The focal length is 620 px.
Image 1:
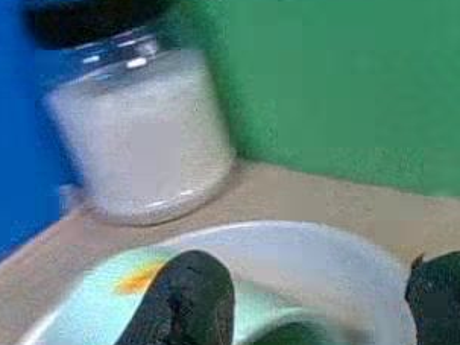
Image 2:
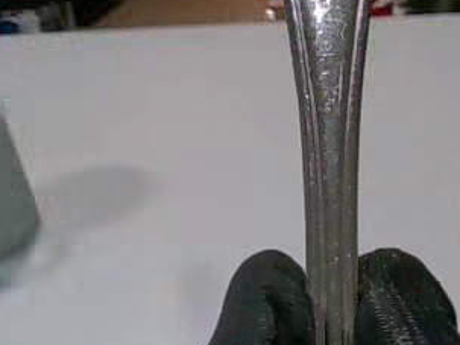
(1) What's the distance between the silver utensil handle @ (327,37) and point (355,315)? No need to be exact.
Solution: ~5 centimetres
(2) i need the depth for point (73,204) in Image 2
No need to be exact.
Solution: ~42 centimetres
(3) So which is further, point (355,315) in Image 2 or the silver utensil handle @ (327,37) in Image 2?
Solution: the silver utensil handle @ (327,37) in Image 2
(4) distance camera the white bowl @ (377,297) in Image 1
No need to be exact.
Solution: ~24 centimetres
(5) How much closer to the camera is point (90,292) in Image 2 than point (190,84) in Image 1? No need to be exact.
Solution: 7 centimetres
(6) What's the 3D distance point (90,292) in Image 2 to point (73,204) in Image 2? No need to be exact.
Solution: ~9 centimetres
